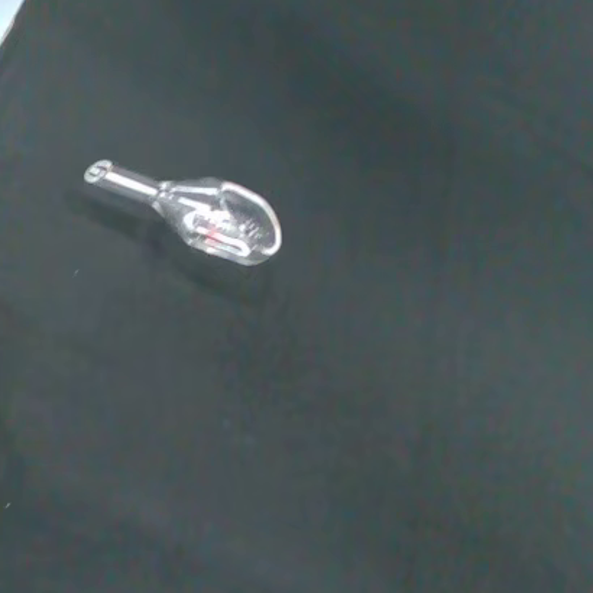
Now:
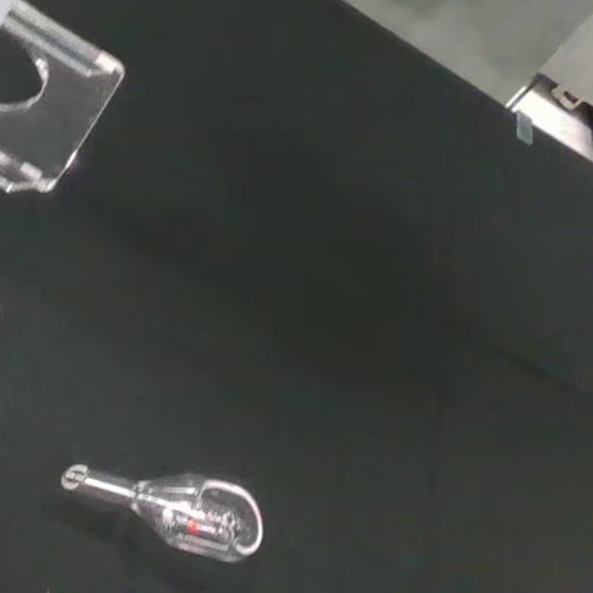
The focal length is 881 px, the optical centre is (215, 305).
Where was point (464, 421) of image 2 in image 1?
[474, 175]
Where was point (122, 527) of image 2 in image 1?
[145, 227]
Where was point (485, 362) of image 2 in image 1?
[495, 126]
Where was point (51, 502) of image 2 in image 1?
[76, 197]
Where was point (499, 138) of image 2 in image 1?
out of view
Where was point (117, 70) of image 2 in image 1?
out of view
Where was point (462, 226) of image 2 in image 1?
[474, 1]
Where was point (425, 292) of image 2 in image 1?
[438, 57]
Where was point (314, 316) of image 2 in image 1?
[328, 65]
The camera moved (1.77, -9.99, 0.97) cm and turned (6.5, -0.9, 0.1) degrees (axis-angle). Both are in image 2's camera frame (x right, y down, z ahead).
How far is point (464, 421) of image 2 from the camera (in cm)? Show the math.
In image 1: (474, 175)
Lens distortion: small
Without the rotation = (474, 175) rotated by (-6.5, 0.9, -0.1) degrees = (486, 275)
Shift in y = 275 - 421 = -146 px
Pixels from centre = 275 - 305 = -30 px
Depth = (focal length * move down - pixels from centre * move ahead) / shift = (881 * (-9.99) - (-30) * 0.97) / (-146) = (-8801.19 - (-29.1)) / (-146) = -8772.09 / (-146) = 60.1 cm
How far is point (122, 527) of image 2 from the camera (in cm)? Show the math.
In image 1: (145, 227)
Lens distortion: small
Without the rotation = (145, 227) rotated by (-6.5, 0.9, -0.1) degrees = (159, 327)
Shift in y = 327 - 527 = -200 px
Pixels from centre = 327 - 305 = 22 px
Depth = (focal length * move down - pixels from centre * move ahead) / shift = (881 * (-9.99) - 22 * 0.97) / (-200) = (-8801.19 - 21.34) / (-200) = -8822.53 / (-200) = 44.1 cm
